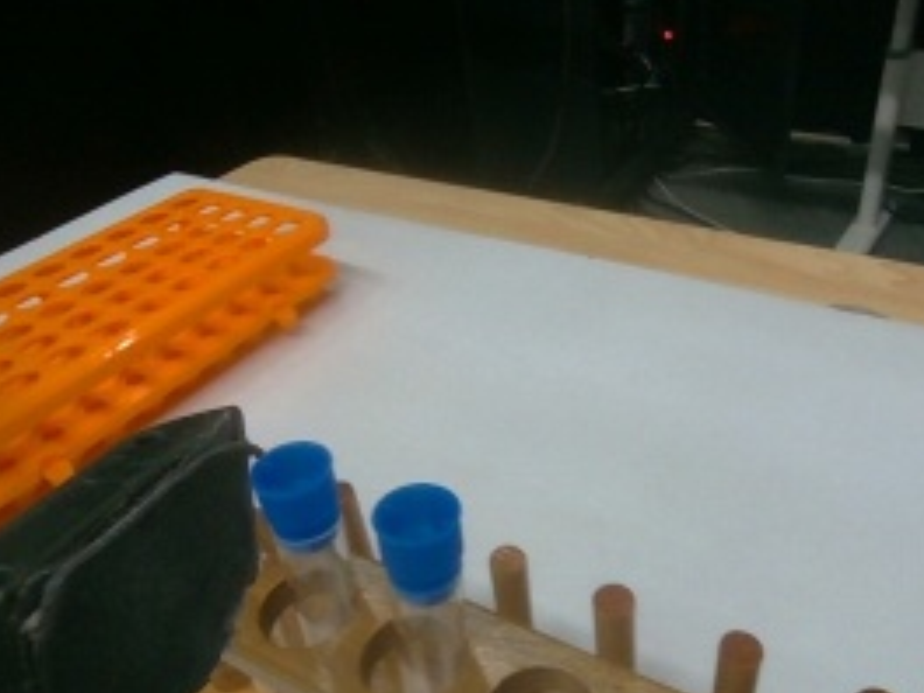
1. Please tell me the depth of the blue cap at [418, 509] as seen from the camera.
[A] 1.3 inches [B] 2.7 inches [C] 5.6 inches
C
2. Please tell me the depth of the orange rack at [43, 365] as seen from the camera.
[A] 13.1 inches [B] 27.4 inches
A
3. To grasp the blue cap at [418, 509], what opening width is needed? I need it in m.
0.014 metres
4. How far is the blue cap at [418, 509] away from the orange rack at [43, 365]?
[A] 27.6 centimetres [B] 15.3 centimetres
A
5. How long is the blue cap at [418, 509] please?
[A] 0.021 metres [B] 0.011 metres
A
